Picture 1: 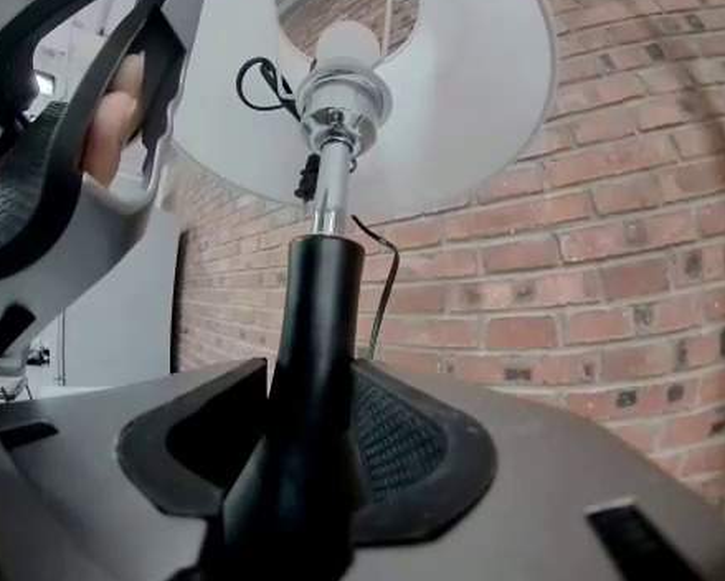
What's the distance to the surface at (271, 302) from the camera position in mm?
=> 680
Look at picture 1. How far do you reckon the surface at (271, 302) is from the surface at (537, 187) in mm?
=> 659
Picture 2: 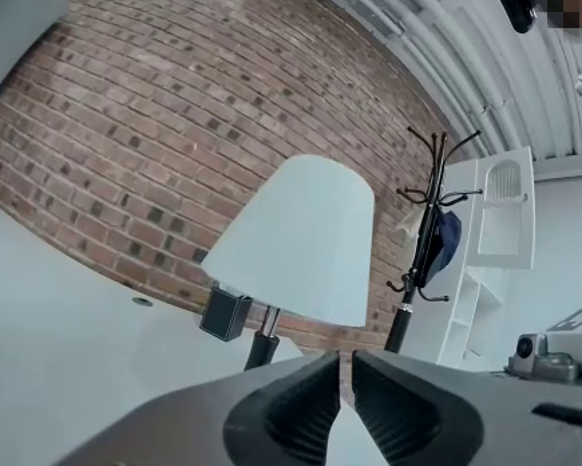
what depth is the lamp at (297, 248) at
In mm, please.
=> 179
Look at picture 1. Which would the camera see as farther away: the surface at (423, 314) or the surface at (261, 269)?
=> surface at (261, 269)
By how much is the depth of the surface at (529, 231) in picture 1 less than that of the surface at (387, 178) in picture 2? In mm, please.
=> 567
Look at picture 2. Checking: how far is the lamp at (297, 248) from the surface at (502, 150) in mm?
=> 2070
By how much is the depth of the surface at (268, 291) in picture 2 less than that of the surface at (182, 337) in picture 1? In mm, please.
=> 897
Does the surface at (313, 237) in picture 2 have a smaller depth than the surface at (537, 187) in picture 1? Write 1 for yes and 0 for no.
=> 1
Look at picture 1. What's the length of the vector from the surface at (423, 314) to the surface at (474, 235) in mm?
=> 160
